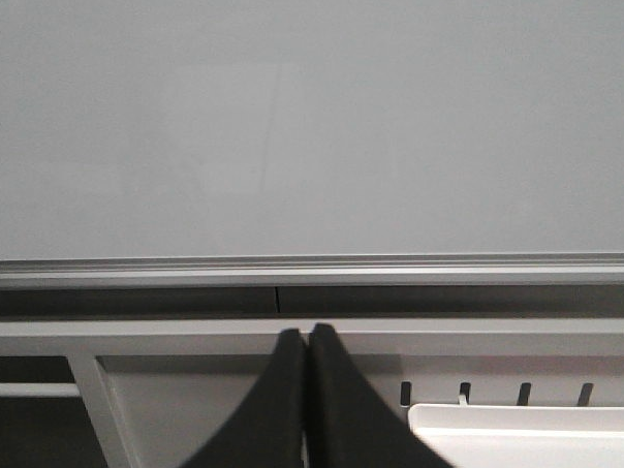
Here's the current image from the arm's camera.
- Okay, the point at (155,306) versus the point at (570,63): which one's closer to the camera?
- The point at (570,63)
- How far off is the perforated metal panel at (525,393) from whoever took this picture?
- Around 362 millimetres
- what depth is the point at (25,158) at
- Around 285 millimetres
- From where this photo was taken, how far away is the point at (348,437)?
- Around 71 millimetres
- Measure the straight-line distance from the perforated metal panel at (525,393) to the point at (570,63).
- Around 228 millimetres
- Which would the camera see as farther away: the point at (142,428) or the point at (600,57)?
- The point at (142,428)
